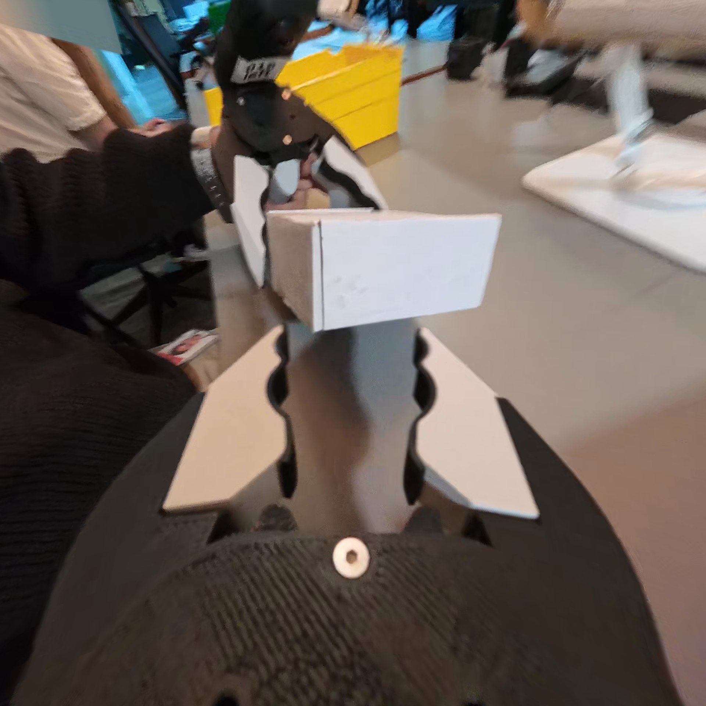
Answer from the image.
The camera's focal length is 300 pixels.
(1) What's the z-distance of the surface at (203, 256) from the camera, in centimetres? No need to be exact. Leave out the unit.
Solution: 126
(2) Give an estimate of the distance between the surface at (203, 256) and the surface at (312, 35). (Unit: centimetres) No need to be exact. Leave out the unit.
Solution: 115
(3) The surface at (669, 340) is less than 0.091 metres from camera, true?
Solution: no
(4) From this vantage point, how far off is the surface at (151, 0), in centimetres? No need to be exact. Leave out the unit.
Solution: 422
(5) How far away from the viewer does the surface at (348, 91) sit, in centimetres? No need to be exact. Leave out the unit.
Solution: 44
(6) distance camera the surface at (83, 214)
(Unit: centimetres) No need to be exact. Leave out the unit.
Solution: 31
